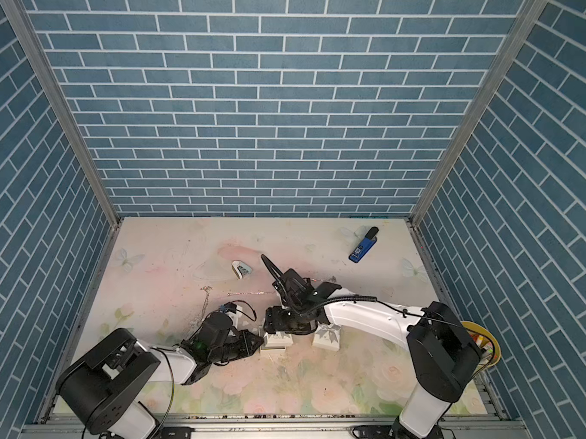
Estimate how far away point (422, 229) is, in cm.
125.8
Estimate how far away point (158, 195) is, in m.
1.190
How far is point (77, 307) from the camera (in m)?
1.021
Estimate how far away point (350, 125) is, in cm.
97.5
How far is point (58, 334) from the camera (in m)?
0.923
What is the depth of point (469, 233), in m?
0.975
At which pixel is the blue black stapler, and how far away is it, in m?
(369, 238), 1.121 m
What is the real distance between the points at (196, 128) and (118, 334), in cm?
70.0
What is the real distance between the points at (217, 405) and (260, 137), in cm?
78.7
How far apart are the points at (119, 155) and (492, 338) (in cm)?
119.4
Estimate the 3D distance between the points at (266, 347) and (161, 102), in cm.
76.1
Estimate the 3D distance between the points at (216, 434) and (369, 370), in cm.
44.0
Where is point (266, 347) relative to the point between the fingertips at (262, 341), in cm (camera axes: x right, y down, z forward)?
1.1, 1.3, -1.6
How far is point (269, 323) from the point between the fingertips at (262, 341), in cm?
10.8
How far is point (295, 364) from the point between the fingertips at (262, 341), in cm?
11.1
